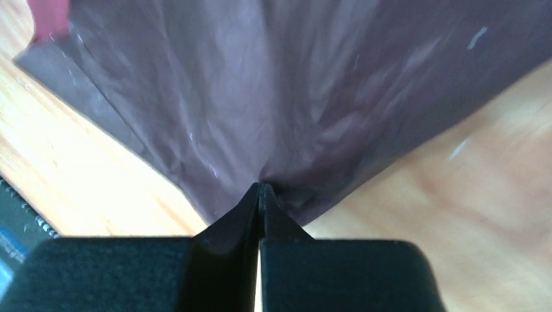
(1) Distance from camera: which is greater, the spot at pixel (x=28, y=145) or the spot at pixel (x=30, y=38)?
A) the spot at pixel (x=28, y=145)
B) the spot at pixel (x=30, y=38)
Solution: A
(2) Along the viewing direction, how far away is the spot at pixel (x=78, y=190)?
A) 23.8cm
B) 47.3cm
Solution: A
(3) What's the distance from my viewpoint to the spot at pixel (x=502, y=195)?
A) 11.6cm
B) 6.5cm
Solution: A
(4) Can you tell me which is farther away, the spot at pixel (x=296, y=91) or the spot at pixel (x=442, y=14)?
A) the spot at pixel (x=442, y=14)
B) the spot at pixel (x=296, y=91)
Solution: B
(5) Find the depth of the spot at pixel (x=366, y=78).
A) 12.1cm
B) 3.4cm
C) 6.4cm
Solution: A
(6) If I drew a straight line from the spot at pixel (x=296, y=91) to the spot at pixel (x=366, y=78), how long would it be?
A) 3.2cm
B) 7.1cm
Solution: A
